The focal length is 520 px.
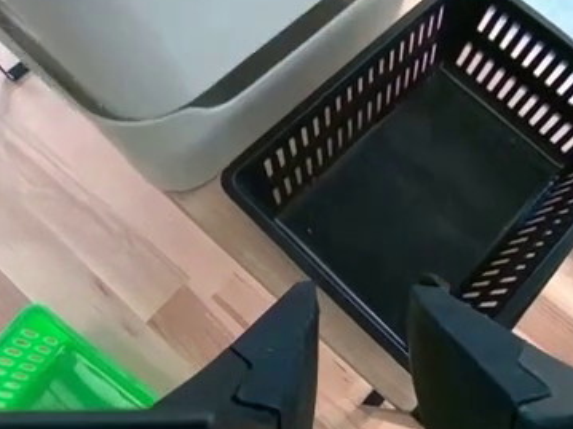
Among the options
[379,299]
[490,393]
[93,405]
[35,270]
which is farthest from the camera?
[35,270]

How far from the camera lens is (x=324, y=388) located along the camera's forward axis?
0.366 m

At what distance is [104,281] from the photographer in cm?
39.1

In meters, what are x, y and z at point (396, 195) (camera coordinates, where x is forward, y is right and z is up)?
(0.244, 0.052, 0.009)

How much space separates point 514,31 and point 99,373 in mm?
334

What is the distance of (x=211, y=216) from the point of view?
0.250 metres

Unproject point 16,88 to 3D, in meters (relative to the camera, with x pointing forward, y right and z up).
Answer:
(0.444, -0.225, 0.105)

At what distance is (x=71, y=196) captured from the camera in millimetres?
413

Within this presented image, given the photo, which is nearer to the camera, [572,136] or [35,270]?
[572,136]

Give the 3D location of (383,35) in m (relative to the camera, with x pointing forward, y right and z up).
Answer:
(0.215, 0.041, 0.075)

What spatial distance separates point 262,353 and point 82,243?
361 millimetres

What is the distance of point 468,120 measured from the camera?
0.259 metres

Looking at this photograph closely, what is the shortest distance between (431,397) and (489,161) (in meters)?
0.189

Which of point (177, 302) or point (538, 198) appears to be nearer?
point (538, 198)

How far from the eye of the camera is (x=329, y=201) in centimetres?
24.3

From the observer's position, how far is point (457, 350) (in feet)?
0.247

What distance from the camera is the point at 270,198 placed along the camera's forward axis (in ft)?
0.744

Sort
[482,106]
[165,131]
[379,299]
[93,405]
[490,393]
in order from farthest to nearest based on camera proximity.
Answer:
[93,405] > [482,106] > [379,299] > [165,131] > [490,393]

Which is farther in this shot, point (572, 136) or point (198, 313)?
point (198, 313)

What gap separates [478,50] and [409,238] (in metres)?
0.100

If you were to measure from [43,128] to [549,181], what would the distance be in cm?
37.9

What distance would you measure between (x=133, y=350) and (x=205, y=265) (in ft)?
0.255

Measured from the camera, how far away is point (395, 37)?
215mm
